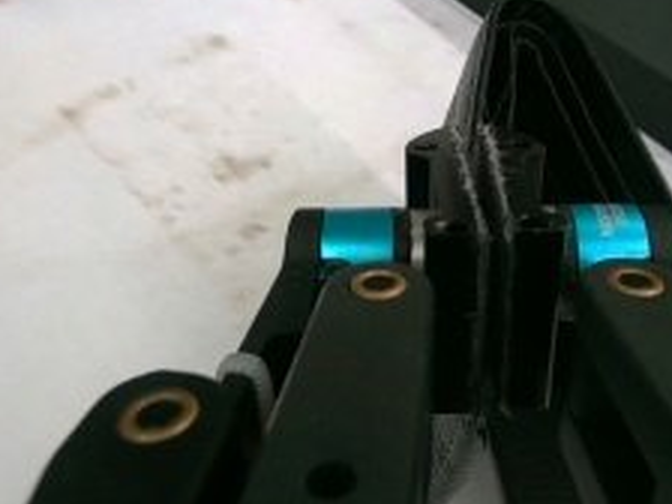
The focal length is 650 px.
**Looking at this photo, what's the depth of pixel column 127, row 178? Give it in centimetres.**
I'd estimate 25.2 centimetres.

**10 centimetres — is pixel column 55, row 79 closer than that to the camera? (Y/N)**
N

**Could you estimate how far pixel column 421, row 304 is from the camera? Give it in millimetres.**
About 73 millimetres.

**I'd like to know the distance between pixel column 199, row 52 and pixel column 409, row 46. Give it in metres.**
Looks like 0.092 metres.

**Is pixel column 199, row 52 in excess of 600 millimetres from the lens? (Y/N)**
N

